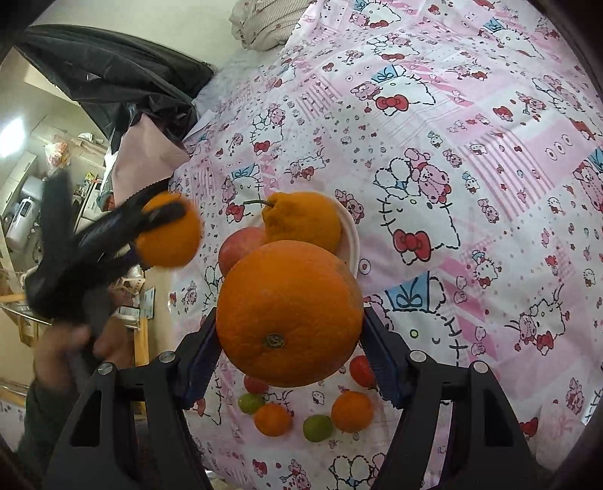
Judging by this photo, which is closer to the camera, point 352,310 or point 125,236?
point 352,310

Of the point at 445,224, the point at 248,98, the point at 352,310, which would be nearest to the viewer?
the point at 352,310

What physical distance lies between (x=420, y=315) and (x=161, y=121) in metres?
0.854

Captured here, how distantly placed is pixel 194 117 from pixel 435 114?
2.561ft

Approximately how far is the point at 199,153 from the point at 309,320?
25.32 inches

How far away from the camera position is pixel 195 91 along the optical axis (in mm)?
1050

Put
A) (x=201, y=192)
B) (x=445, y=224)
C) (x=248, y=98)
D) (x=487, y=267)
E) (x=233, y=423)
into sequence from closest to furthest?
(x=487, y=267)
(x=445, y=224)
(x=233, y=423)
(x=201, y=192)
(x=248, y=98)

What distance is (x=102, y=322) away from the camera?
5.34 inches

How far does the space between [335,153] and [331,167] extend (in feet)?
0.089

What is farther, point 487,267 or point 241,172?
point 241,172

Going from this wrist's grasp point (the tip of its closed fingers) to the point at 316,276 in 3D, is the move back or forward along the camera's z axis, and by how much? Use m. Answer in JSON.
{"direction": "back", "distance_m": 0.047}

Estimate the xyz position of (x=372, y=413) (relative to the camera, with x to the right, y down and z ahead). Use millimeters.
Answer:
(80, 161, 178)

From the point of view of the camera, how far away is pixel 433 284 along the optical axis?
0.653 ft

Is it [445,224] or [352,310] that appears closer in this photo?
[352,310]

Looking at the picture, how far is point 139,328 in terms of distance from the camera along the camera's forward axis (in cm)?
130.8

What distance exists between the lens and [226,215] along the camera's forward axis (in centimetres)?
42.7

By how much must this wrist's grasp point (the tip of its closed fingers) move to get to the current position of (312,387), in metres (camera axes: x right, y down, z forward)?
(0.023, 0.124, 0.109)

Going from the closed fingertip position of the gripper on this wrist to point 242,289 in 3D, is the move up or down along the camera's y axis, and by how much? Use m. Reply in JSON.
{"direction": "up", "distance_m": 0.022}

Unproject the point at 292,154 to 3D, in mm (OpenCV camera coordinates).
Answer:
(1, -165, 376)

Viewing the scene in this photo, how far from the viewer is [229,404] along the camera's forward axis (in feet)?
0.945

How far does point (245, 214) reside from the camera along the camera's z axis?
0.397 meters

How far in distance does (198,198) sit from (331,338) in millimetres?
521

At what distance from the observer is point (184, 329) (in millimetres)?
408

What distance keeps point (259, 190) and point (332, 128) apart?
0.534 feet

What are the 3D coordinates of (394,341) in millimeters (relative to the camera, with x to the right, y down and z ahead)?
(39, 35, 79)

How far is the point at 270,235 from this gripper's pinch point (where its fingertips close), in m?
0.127

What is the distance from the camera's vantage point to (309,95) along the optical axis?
40.1 centimetres
